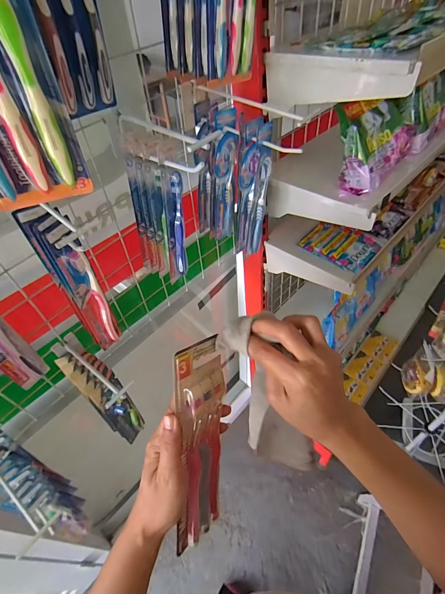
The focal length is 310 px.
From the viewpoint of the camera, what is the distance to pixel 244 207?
0.552 meters

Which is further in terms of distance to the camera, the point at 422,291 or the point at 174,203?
the point at 422,291

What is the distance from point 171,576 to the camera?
113.3 centimetres

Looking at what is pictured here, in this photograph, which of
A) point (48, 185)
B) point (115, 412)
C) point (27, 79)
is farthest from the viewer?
point (115, 412)

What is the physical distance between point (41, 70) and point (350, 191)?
1.591 feet

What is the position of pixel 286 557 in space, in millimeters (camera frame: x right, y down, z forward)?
(235, 951, 1141)

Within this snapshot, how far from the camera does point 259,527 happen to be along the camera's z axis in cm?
119.7

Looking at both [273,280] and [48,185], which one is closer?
[48,185]

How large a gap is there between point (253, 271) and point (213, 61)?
1.607 feet

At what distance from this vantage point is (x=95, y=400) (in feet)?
1.653

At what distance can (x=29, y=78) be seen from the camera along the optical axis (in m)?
0.194

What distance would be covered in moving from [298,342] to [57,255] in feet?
0.888

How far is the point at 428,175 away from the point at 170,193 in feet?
2.453

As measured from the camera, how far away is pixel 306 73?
450 mm

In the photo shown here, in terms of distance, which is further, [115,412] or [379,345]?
[379,345]

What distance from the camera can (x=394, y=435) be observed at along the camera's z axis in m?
1.368

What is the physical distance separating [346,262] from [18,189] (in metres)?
0.585

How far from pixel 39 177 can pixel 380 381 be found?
1.427m

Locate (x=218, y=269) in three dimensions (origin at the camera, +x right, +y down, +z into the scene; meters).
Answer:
(-0.014, -0.089, 1.015)

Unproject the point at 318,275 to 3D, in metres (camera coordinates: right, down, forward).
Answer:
(0.207, -0.047, 0.676)

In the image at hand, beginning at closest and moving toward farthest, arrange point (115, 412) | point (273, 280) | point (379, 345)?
point (115, 412) < point (273, 280) < point (379, 345)

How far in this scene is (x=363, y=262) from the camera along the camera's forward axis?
64.9 centimetres

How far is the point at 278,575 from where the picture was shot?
3.654ft
